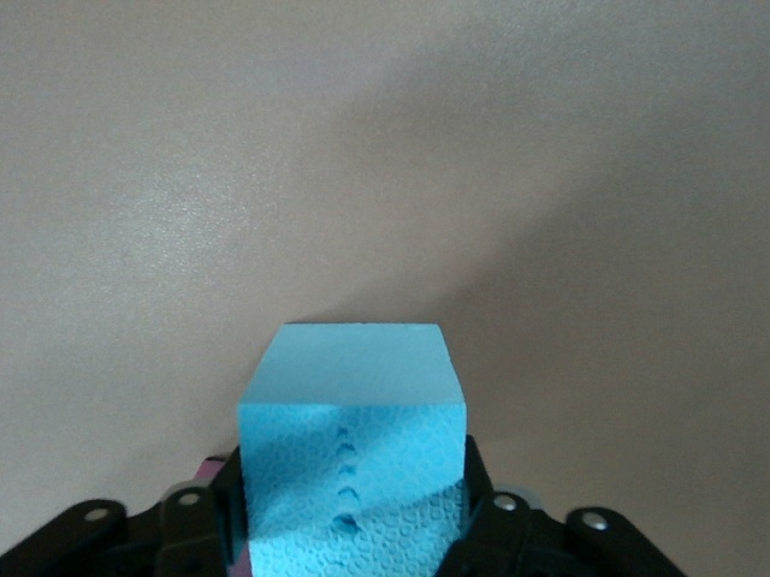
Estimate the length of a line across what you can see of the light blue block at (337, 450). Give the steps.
Actual size ≈ 5.9 cm
Opposite edges: (241, 450), (463, 450)
Apparent size = 463 − 241 = 222 px
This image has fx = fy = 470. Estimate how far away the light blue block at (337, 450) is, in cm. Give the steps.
Distance from the camera = focal length × actual size / apparent size = 470 × 5.9 / 222 = 12.5 cm
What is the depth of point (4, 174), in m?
0.160
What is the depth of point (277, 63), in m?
0.153
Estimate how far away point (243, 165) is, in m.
0.161
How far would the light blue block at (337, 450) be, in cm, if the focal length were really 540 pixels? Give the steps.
Distance from the camera = focal length × actual size / apparent size = 540 × 5.9 / 222 = 14.4 cm
